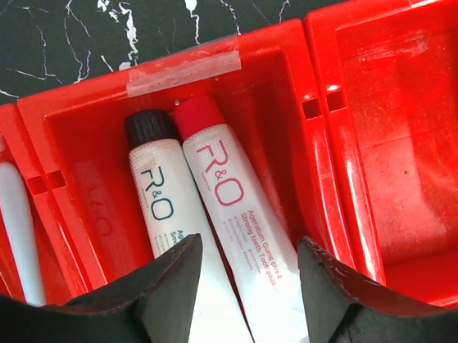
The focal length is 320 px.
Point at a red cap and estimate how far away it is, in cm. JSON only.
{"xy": [197, 114], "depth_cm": 17.6}
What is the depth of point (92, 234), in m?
0.142
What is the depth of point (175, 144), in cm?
18.1
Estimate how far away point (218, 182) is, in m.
0.174
